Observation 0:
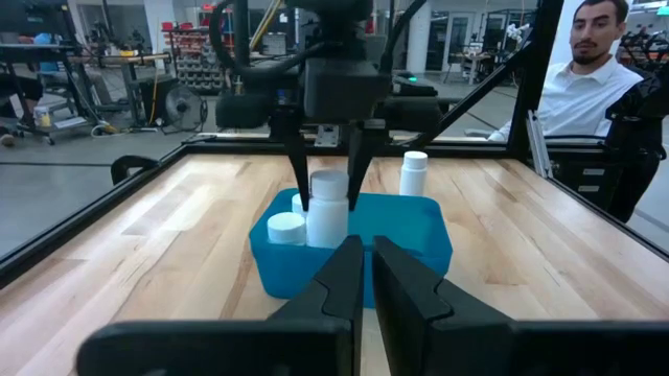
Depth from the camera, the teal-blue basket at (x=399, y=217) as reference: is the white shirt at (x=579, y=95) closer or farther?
farther
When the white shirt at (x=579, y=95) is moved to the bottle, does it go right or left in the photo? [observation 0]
left
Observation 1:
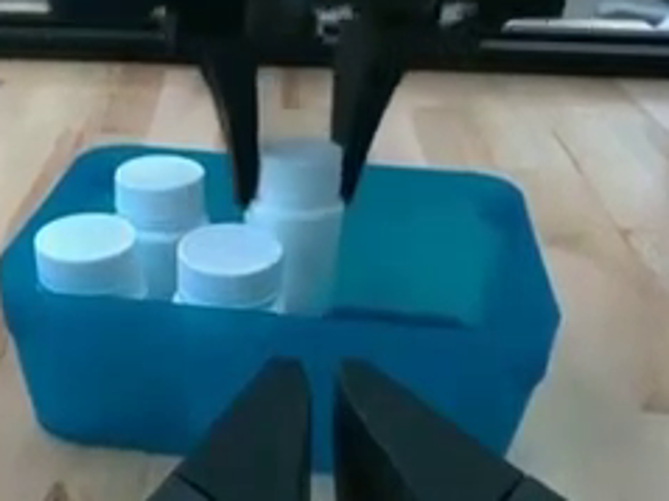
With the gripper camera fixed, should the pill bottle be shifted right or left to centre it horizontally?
right
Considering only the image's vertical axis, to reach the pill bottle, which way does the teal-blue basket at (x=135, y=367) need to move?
up
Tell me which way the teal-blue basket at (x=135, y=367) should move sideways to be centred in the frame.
right
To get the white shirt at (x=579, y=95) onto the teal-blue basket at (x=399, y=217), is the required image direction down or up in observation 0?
down
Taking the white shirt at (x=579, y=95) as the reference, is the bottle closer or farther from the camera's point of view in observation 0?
closer
